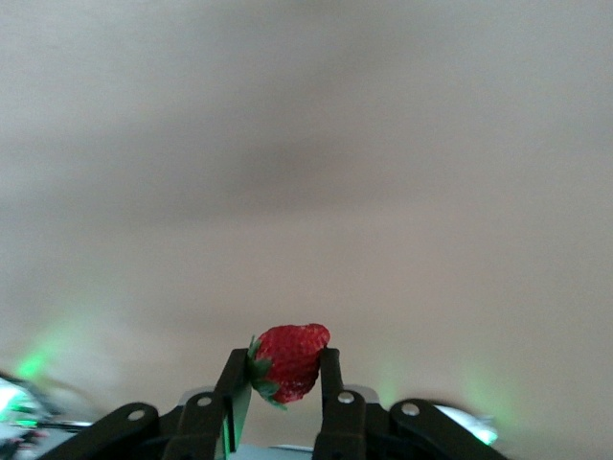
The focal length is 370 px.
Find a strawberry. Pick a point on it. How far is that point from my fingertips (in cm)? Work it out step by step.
Where the fingertips would meet: at (284, 366), depth ≈ 16.4 cm
Strawberry: at (283, 356), depth ≈ 14.3 cm
Ahead = object depth − fingertip depth = 14.3 − 16.4 = -2.1 cm
Right of the fingertips ≈ 0.1 cm
Down from the fingertips ≈ -1.1 cm
Total distance = √(ahead² + right² + down²) = √((-2.1)² + 0.1² + (-1.1)²) = 2.4 cm
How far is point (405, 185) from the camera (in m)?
0.377
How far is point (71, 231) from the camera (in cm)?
52.8
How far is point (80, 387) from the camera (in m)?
0.877
